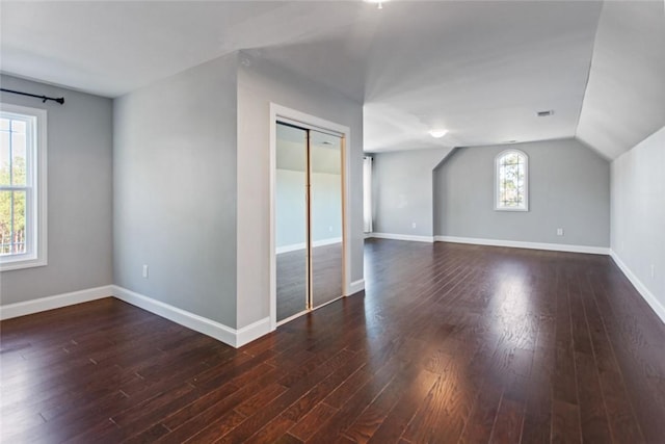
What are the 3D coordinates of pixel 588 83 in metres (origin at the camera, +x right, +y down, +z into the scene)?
(2.63, -1.42, 3.46)

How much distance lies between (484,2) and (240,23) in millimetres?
1562

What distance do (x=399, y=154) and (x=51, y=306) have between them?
780 centimetres

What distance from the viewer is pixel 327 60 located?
2918 mm

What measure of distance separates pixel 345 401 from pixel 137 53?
3050mm

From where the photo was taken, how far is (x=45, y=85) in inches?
139

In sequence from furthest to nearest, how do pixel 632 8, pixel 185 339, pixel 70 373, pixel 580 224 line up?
pixel 580 224
pixel 185 339
pixel 70 373
pixel 632 8

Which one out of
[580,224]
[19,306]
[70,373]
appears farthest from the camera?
[580,224]

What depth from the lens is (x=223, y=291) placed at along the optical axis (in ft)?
9.31

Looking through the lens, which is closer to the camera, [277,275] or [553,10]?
[553,10]

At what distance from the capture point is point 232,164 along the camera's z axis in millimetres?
2744

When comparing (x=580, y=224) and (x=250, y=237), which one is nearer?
(x=250, y=237)

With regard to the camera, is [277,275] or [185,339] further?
[277,275]

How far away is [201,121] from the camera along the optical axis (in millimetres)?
3002

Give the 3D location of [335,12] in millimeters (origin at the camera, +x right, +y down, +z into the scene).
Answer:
(17, -1332, 2148)

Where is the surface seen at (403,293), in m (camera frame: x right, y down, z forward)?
(0.89, 0.89, 4.20)

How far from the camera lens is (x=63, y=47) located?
2.65 m

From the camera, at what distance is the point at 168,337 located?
292cm

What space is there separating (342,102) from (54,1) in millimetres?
2556

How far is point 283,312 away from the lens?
3.40 metres

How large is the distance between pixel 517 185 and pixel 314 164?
6121 mm

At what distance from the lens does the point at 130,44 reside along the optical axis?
258 cm

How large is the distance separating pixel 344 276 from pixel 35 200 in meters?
3.43
